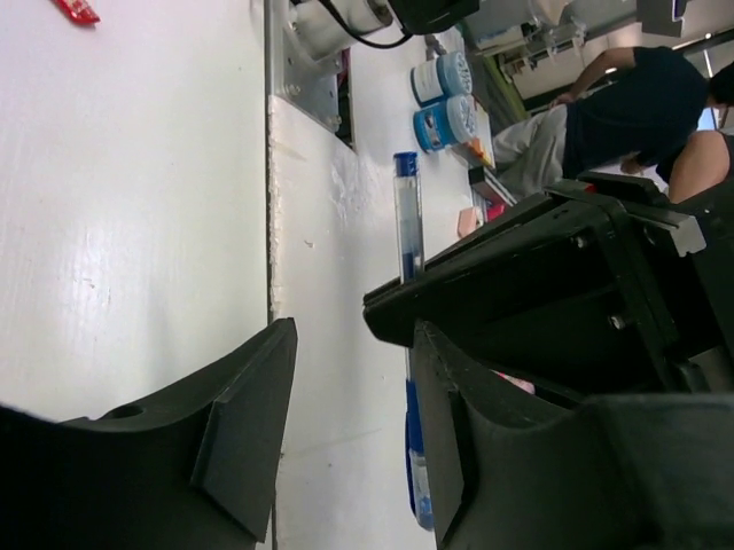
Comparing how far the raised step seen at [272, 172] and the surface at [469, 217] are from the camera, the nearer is the raised step seen at [272, 172].
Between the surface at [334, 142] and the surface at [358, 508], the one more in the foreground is the surface at [358, 508].
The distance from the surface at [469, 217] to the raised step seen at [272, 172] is 17 inches.
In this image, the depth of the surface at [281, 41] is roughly 15 inches.
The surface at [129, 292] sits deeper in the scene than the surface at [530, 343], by 4 inches.
